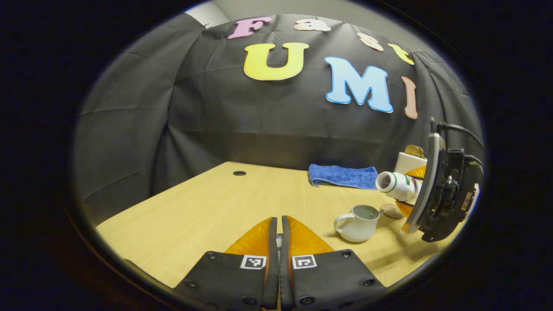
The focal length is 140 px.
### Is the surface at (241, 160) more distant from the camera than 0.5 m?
yep

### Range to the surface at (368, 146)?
0.616 m

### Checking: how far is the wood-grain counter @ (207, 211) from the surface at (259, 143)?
0.475 m

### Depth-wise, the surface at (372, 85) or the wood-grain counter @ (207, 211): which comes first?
the wood-grain counter @ (207, 211)

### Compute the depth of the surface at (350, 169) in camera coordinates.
0.641 m

